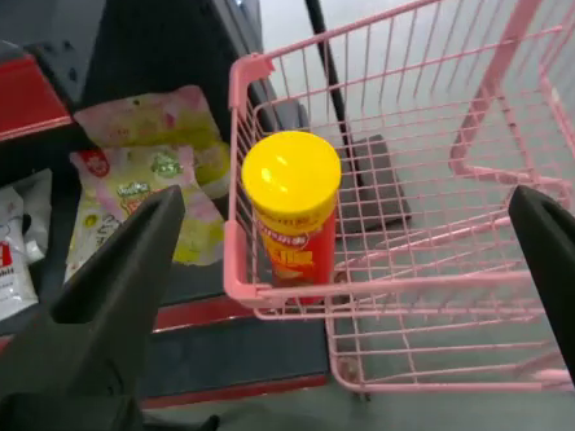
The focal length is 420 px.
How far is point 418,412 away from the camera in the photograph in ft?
3.016

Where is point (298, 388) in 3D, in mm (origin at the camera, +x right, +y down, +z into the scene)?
(27, 419, 1013)

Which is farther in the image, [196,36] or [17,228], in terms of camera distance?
[17,228]

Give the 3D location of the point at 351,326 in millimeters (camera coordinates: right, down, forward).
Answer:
(149, 259, 970)

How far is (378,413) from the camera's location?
945mm

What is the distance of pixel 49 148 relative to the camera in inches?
29.48

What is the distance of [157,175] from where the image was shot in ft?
1.693

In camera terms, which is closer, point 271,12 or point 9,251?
point 9,251

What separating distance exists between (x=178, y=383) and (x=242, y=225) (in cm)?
72.9

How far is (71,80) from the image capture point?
0.865 feet

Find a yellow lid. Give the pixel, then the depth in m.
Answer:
[292,209], 0.279 m

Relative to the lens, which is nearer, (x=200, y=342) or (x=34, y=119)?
(x=34, y=119)

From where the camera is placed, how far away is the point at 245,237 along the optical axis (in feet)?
1.337

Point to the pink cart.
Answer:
(443, 286)

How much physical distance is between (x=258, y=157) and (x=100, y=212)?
19.61 inches

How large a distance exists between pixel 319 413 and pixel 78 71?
3.038 ft

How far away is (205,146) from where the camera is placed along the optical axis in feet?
1.930

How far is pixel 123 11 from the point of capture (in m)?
0.487

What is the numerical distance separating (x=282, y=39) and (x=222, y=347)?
1.177 metres
